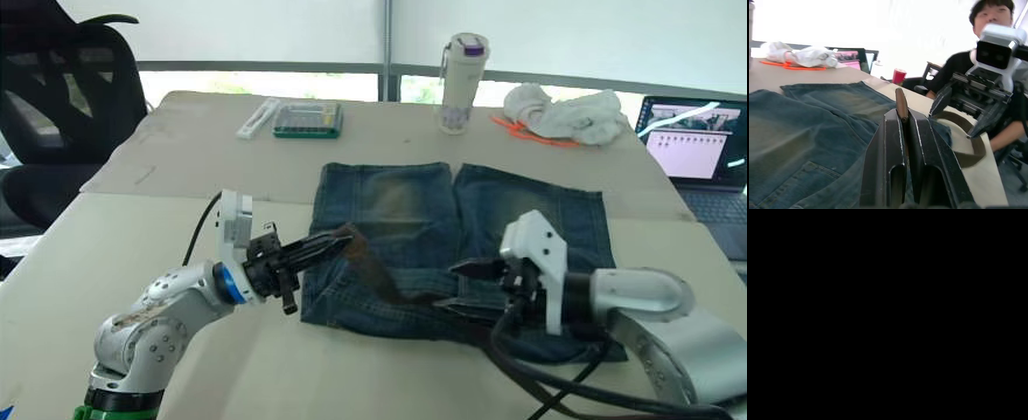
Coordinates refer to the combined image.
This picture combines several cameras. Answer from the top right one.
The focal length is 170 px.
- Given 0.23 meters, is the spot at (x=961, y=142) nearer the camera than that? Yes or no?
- No
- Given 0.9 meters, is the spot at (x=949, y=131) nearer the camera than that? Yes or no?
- Yes
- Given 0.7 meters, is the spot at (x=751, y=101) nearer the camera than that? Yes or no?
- Yes
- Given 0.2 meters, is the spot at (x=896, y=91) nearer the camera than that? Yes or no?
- Yes
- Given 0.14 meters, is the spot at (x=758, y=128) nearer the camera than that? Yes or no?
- No
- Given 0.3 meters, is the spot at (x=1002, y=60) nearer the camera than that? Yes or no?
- Yes
